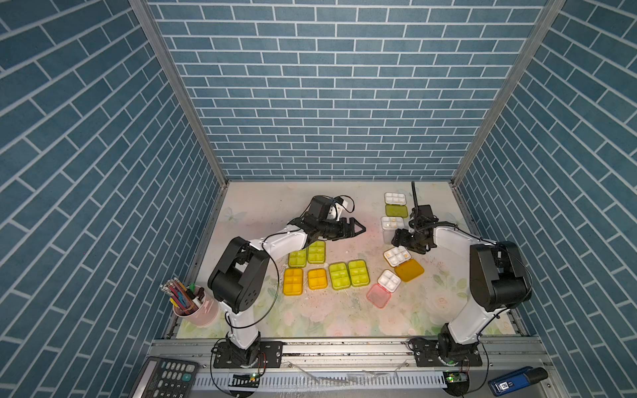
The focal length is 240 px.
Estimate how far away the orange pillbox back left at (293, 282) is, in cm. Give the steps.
Edge pixels: (293, 268), (293, 295)
True size ≈ 9.5 cm
Apparent size = 295 - 268 = 27 px
Distance = focal length · true size / apparent size = 240 · 9.5 / 27 = 84.4 cm
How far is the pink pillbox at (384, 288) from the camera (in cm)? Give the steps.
Edge pixels: (374, 305), (394, 272)
True size ≈ 14.0 cm
Apparent size = √((394 - 374)² + (305 - 272)²) = 39 px
Distance = focal length · true size / apparent size = 240 · 14.0 / 39 = 86.2 cm
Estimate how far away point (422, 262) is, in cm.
96.0
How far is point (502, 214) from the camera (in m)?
0.951
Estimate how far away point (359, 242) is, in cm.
101.2
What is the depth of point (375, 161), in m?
1.180
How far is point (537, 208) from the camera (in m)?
0.783
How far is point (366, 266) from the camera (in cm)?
93.4
